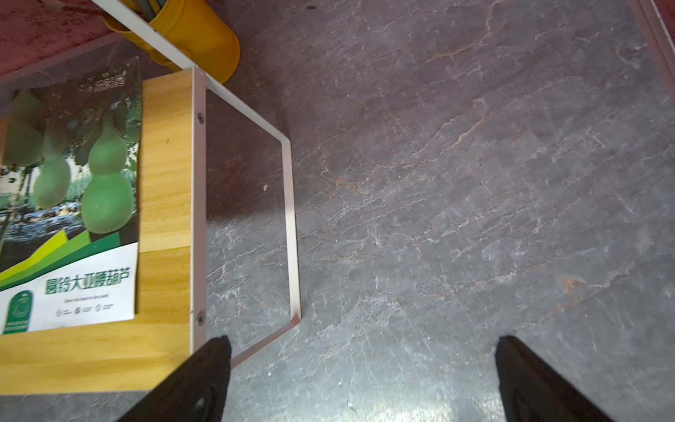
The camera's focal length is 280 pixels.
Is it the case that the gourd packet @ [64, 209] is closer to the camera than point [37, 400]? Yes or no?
Yes.
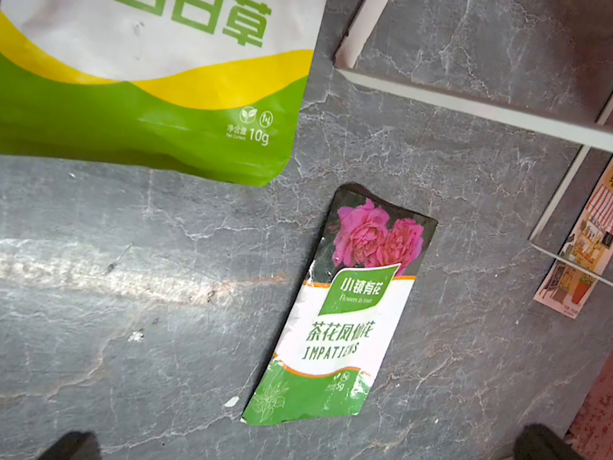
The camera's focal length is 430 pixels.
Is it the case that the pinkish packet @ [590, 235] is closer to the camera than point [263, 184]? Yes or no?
No.
